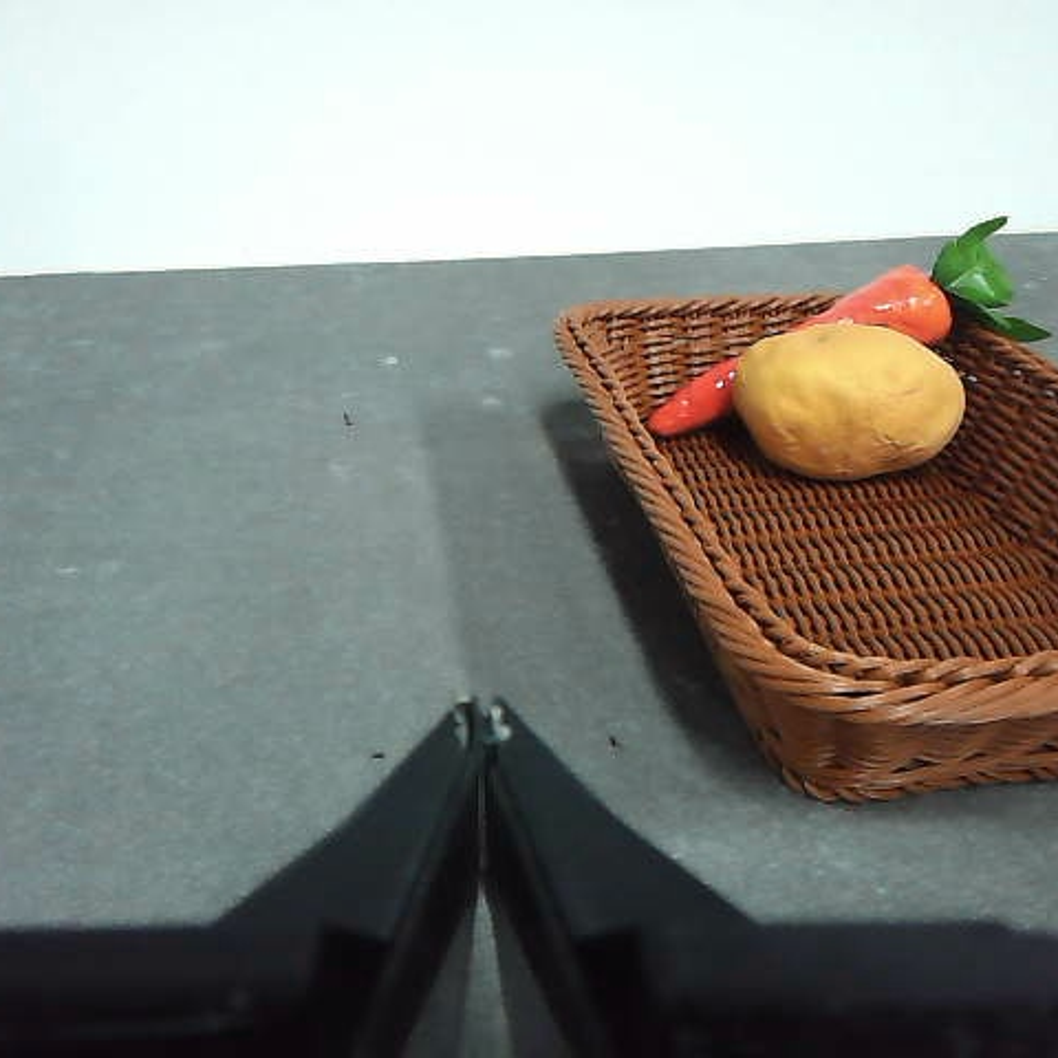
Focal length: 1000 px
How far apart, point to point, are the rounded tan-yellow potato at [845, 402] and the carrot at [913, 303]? About 9.0 cm, straight-line.
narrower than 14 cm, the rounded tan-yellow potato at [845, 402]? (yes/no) Yes.
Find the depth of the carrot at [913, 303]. I'd estimate 45.0 cm.
